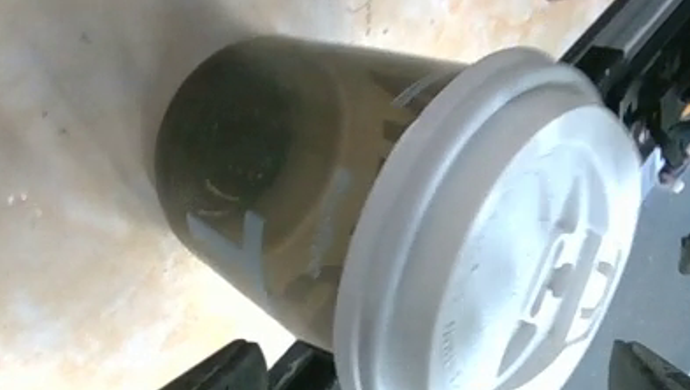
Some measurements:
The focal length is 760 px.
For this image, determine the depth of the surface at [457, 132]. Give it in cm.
Approx. 14.0 cm
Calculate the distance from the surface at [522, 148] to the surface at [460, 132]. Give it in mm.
Approx. 12 mm
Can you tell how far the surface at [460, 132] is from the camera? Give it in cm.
Approx. 14.0 cm
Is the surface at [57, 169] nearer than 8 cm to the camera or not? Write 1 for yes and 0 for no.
0
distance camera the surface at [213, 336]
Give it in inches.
Approx. 9.6 in
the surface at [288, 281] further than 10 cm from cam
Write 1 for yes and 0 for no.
1
